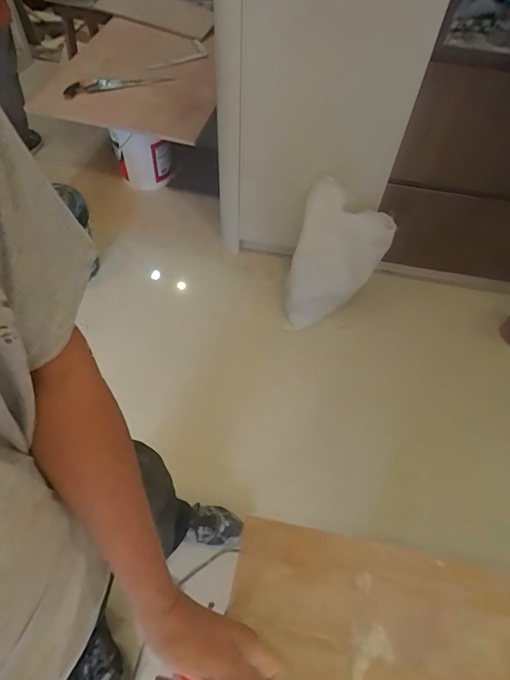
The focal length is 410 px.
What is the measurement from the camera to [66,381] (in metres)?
0.34

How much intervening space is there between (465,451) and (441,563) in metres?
1.61

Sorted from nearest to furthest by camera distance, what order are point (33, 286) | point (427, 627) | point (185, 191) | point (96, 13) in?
point (33, 286) < point (427, 627) < point (185, 191) < point (96, 13)

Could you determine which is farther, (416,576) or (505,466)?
(505,466)

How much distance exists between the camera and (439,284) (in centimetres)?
178.5

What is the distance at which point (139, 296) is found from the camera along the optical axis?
2.25m

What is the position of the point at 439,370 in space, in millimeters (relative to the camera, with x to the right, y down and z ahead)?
(848, 139, 1902)

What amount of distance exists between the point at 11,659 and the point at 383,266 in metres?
1.80

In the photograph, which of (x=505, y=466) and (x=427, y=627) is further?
(x=505, y=466)

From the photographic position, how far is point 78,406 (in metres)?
0.35

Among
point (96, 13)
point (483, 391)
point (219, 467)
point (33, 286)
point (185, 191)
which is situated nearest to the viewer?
point (33, 286)

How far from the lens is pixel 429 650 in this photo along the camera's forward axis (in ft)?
1.56

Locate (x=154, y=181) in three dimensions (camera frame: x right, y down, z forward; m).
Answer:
(-0.495, -0.780, 2.037)

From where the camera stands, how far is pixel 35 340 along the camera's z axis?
0.981ft

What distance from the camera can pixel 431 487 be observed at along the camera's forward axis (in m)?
1.99

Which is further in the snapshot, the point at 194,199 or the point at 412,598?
the point at 194,199

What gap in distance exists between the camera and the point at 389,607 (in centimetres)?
49.7

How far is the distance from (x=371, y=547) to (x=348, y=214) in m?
1.19

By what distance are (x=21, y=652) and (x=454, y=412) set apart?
1929 millimetres

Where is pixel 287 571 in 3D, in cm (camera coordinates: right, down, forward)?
(4.1, 28.8, 51.5)

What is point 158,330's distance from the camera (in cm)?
207.6

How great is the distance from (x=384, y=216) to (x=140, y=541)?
1.34 m

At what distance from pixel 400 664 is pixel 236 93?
1.46 m
